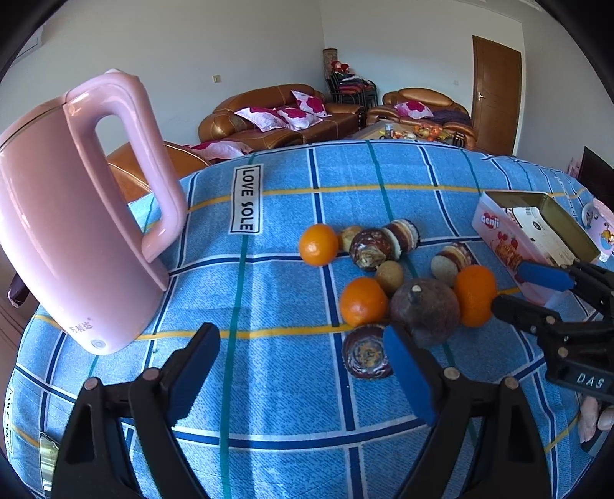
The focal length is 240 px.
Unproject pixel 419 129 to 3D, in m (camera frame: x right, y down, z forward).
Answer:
(1.023, -1.145, 1.591)

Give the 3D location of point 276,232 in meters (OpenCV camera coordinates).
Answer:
(-0.025, -0.031, 0.241)

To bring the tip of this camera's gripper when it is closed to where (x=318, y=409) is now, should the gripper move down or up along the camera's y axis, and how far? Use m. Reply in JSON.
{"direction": "down", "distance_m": 0.057}

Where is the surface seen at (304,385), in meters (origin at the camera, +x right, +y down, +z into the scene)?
(0.003, 0.080, 0.138)

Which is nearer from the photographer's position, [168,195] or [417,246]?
[168,195]

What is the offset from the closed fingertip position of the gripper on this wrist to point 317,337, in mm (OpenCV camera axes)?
(13, 20, 34)

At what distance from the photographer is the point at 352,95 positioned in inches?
117.06

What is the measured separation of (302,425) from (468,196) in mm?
325

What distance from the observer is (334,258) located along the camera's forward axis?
21.1 cm

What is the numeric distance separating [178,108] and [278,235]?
7.703ft

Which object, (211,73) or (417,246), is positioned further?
(211,73)

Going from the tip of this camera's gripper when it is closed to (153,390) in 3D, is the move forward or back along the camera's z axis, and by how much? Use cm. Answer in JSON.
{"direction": "back", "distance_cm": 7.3}

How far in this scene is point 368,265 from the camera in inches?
7.48

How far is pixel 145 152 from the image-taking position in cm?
13.2

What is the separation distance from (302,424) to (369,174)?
0.872 feet

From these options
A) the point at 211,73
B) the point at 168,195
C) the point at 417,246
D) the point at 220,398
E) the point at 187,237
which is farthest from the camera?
the point at 211,73

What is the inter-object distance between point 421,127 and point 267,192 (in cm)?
216.0

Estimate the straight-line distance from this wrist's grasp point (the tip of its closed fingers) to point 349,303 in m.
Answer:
0.04

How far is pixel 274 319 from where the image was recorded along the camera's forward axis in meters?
0.17

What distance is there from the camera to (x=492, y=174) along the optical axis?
255 mm

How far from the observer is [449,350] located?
0.457 feet

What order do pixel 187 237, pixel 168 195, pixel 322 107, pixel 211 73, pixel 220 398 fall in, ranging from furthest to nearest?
pixel 322 107, pixel 211 73, pixel 187 237, pixel 168 195, pixel 220 398

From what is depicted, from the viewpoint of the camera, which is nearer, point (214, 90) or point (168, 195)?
point (168, 195)

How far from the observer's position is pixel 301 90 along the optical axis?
8.439 feet

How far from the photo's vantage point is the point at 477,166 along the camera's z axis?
260 millimetres

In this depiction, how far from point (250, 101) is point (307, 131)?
0.77 meters

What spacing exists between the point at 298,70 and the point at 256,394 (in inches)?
155.81
